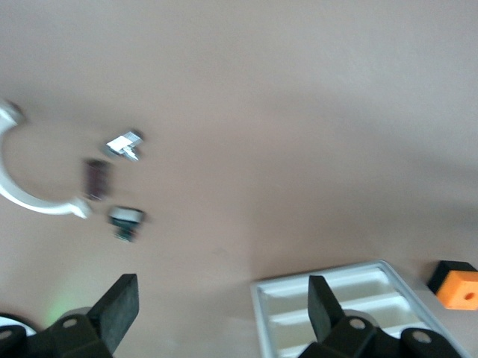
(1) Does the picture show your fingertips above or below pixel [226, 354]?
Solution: above
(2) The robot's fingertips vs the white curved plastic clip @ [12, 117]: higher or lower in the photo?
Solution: lower
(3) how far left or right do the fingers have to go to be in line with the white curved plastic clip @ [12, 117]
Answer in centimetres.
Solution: left 31.6 cm
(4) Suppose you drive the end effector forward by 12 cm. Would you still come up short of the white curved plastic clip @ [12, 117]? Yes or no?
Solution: yes
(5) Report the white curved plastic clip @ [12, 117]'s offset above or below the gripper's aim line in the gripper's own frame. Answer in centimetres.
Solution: up 13.3 cm
